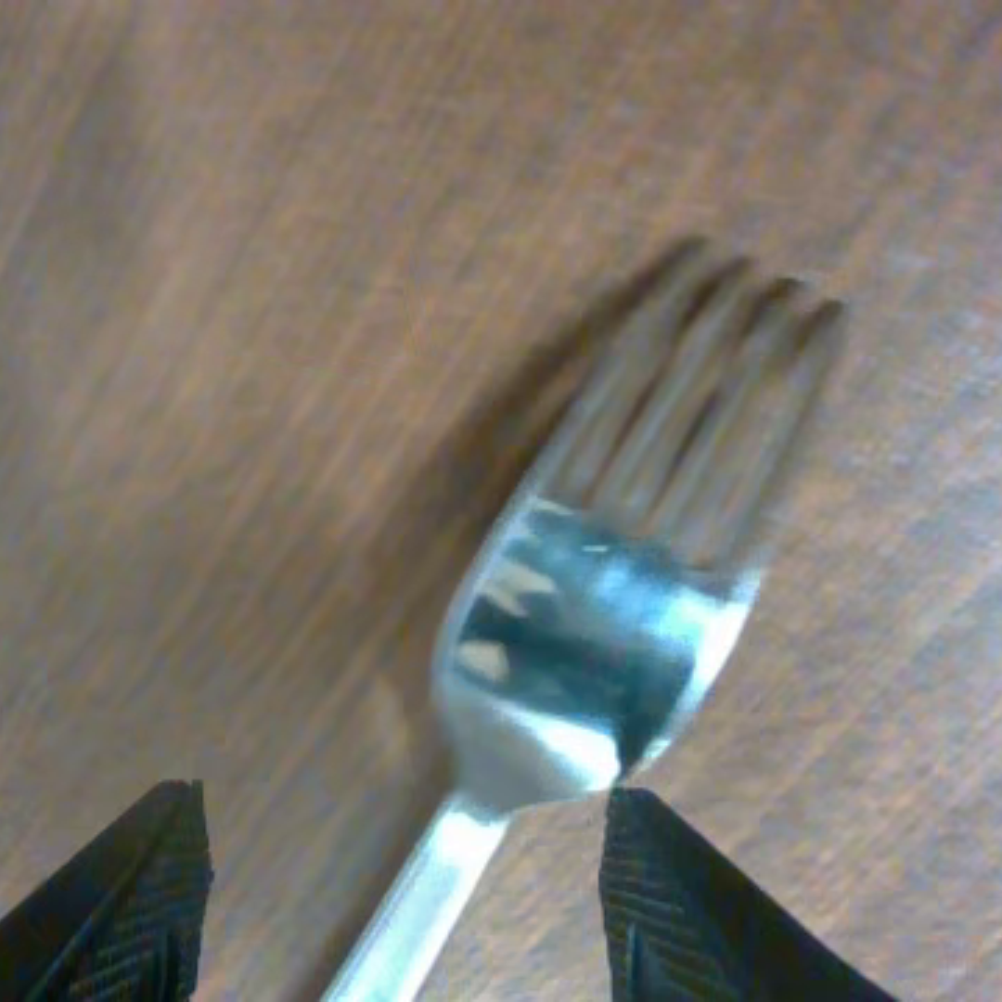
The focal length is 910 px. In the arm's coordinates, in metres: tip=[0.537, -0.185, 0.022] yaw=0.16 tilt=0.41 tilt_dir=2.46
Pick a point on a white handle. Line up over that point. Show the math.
White handle: at (399, 961)
Going straight down, the gripper lands at: (445, 743)
Gap right in the picture ~ -0.008 m
Gap up in the picture ~ -0.034 m
Picture right, in the arm's axes = (cos(yaw), sin(yaw)) = (cos(0.16), sin(0.16)) = (0.987, 0.159)
Picture up, in the arm's axes = (-sin(yaw), cos(yaw)) = (-0.159, 0.987)
Move = gap right * picture right + gap up * picture up = -0.008 * (0.987, 0.159) + (-0.034) * (-0.159, 0.987) = (-0.002, -0.035) m
Target = tip + move = (0.537, -0.185) + (-0.002, -0.035) = (0.535, -0.220) m
Length of the move = sqrt((-0.002)**2 + (-0.035)**2) = 0.035 m
Already lined up (within 0.02 m)? 0.035 >= 0.02, so no
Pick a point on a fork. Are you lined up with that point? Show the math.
Fork: at (599, 610)
Going straight down, the gripper lands at: (445, 743)
Gap right in the picture ~ 0.018 m
Gap up in the picture ~ 0.019 m
Picture right, in the arm's axes = (cos(yaw), sin(yaw)) = (cos(0.16), sin(0.16)) = (0.987, 0.159)
Picture up, in the arm's axes = (-sin(yaw), cos(yaw)) = (-0.159, 0.987)
Move = gap right * picture right + gap up * picture up = 0.018 * (0.987, 0.159) + 0.019 * (-0.159, 0.987) = (0.015, 0.022) m
Target = tip + move = (0.537, -0.185) + (0.015, 0.022) = (0.552, -0.163) m
Length of the move = sqrt(0.015**2 + 0.022**2) = 0.027 m
Lined up (within 0.02 m)? 0.027 >= 0.02, so no
